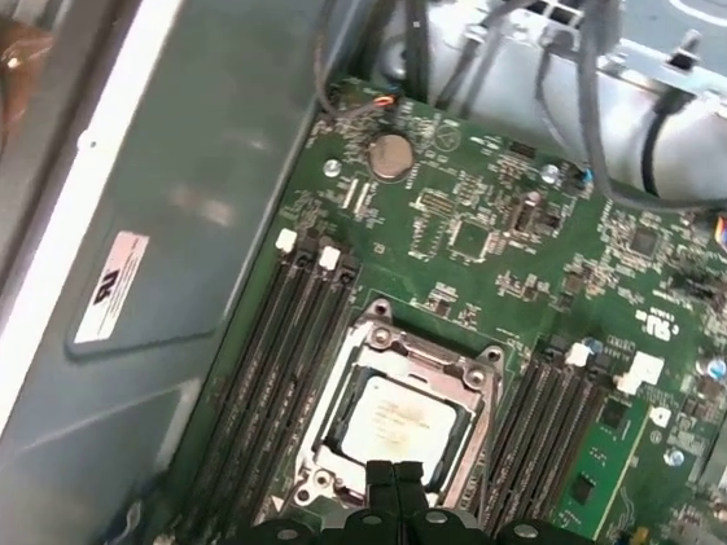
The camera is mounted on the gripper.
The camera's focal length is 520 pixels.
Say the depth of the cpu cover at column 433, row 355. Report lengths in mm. 229 mm
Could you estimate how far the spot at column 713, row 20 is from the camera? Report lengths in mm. 157 mm
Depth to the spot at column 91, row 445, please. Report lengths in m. 0.162 m
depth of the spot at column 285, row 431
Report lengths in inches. 9.2 in
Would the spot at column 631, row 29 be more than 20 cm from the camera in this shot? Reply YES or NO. NO
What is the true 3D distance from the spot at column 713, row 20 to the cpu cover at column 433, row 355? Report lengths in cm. 15.5 cm
